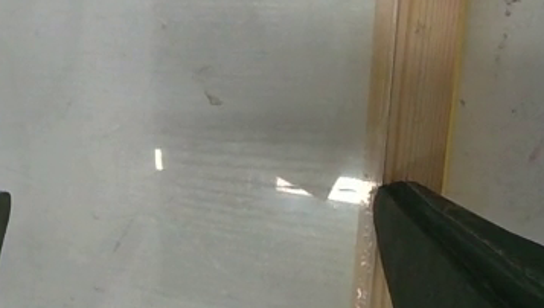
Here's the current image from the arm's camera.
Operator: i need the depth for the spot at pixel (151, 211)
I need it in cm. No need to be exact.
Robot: 20 cm.
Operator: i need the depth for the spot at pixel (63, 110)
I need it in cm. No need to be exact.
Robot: 20 cm.
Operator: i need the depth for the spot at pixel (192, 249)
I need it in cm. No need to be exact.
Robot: 20 cm.
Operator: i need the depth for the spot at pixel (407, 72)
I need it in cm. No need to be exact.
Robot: 16 cm.
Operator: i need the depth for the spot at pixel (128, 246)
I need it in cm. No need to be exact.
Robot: 21 cm.
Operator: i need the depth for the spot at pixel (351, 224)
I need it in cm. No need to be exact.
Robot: 18 cm.
